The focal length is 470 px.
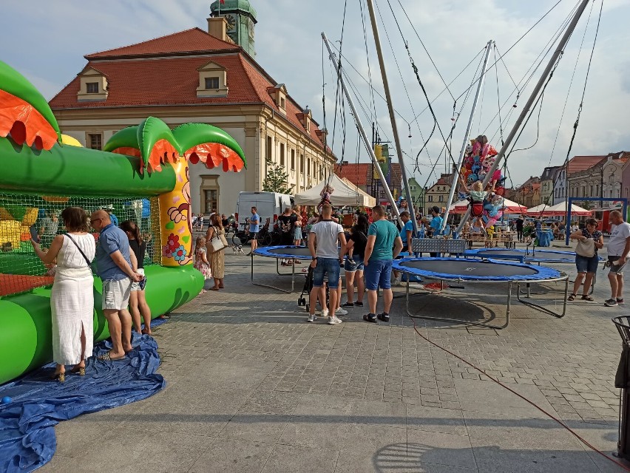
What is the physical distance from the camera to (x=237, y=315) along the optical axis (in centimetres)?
694

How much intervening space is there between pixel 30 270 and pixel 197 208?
84.4 feet

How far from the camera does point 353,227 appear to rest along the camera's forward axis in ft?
25.6

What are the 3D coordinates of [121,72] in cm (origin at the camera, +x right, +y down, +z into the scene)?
(-1355, -1153, 3272)

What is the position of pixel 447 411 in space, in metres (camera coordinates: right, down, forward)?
(1.06, 1.39, 3.72)

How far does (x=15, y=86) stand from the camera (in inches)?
149

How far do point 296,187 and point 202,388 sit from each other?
117 feet

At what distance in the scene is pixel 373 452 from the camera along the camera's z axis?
10.2 ft

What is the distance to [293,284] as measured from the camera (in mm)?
8891

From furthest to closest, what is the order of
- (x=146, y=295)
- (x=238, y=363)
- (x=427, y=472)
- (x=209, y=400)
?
(x=146, y=295) → (x=238, y=363) → (x=209, y=400) → (x=427, y=472)

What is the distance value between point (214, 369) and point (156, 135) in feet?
10.6

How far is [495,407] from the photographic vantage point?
12.6 feet

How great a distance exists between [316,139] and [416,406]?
141 feet

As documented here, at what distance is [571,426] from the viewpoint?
350 cm

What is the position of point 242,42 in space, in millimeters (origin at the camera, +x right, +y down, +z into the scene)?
(-7034, -18744, 45094)

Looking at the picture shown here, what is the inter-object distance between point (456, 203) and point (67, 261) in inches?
855

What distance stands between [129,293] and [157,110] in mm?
28908

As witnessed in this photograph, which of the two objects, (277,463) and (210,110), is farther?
(210,110)

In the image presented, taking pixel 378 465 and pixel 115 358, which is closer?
pixel 378 465

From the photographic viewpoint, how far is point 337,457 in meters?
3.04

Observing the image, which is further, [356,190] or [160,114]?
[160,114]

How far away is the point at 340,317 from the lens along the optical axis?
22.7 ft

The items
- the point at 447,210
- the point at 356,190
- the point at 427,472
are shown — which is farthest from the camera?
the point at 356,190
